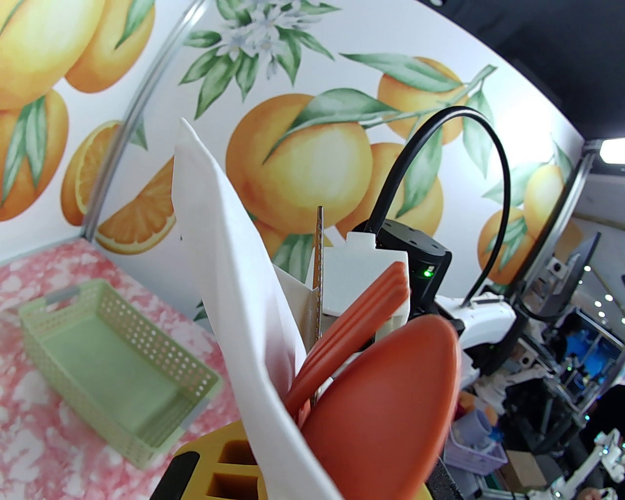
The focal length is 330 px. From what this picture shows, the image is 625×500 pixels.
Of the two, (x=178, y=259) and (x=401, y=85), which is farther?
(x=178, y=259)

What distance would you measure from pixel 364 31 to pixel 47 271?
85.6 centimetres

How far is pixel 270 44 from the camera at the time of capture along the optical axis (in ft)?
2.041

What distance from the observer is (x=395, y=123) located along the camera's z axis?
638 millimetres

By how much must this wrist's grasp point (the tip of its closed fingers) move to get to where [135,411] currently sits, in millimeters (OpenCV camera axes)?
(-255, 202, 319)

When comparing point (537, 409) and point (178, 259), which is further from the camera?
point (537, 409)

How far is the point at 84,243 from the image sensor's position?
69.4cm

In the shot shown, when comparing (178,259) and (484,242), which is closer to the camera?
(484,242)

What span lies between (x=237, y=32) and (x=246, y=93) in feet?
0.538

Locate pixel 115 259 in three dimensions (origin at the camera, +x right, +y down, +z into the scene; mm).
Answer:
(-503, 21, 774)

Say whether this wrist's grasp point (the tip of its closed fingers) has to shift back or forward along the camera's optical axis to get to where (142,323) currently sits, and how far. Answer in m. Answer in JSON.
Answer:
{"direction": "forward", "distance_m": 0.414}

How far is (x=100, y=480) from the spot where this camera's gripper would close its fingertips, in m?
0.394

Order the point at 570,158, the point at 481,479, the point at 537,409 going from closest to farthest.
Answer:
the point at 570,158 < the point at 481,479 < the point at 537,409

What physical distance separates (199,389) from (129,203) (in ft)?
1.633

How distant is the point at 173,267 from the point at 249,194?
0.869ft

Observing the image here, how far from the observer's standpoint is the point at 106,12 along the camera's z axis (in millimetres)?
380

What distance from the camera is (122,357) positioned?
48.8cm

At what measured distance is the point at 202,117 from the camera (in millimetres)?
674

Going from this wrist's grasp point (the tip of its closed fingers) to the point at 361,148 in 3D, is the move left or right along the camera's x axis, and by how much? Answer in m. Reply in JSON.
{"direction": "right", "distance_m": 0.125}

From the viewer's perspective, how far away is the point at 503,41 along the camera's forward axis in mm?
2295

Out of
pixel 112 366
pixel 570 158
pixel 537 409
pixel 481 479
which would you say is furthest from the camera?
pixel 537 409

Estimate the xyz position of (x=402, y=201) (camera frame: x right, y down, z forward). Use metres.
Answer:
(0.208, -0.104, 0.673)

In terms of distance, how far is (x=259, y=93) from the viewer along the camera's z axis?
0.651m

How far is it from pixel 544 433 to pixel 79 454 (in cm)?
372.2

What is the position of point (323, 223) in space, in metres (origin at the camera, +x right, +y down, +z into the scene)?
(0.043, -0.058, 0.701)

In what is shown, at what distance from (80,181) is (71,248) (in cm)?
16.3

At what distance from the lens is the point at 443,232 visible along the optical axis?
678 millimetres
